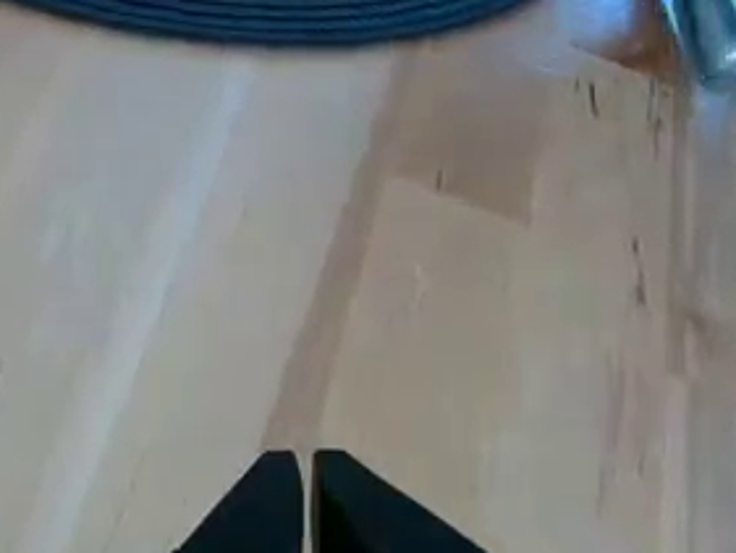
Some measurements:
From where the picture was taken, the surface at <166, 483> is about 17.4cm away.
Of the two, the surface at <603, 11> and the surface at <127, 339>, the one nearest the camera is the surface at <127, 339>.
The surface at <242, 266> has a depth from the camera of 21.0cm.
From the camera's viewpoint, the farther of the surface at <488, 190> and the surface at <147, 470> is the surface at <488, 190>.
